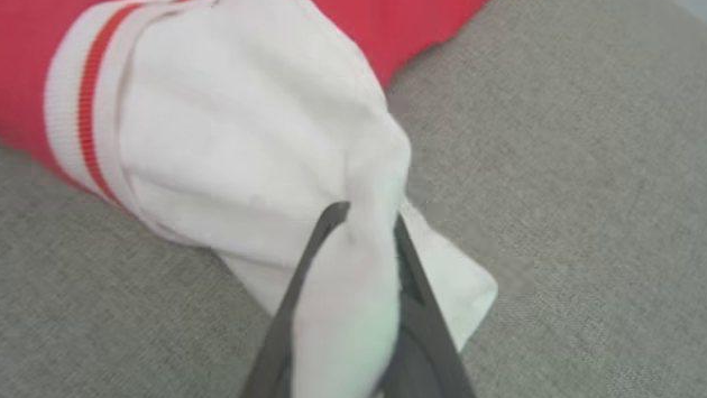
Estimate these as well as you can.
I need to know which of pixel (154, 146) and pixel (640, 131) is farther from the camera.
Pixel (640, 131)

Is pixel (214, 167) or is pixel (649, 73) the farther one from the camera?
Pixel (649, 73)

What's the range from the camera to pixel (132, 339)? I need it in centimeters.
Around 15.3 centimeters

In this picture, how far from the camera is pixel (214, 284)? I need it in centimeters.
Around 16.4 centimeters

